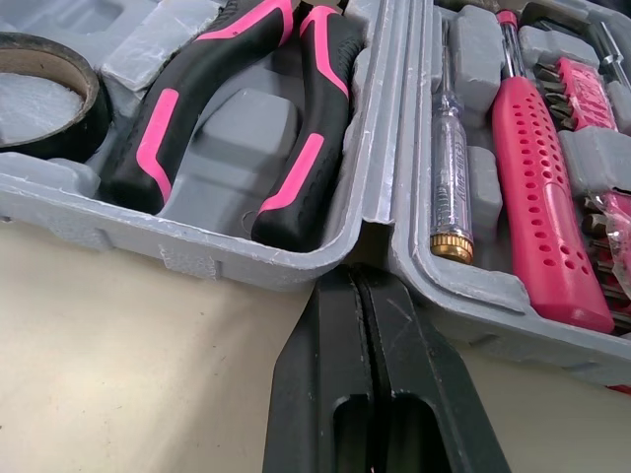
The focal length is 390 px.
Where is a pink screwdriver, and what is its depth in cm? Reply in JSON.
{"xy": [547, 197], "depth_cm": 10.7}
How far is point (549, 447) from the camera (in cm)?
8.6
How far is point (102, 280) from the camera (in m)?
0.087
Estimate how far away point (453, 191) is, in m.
0.101
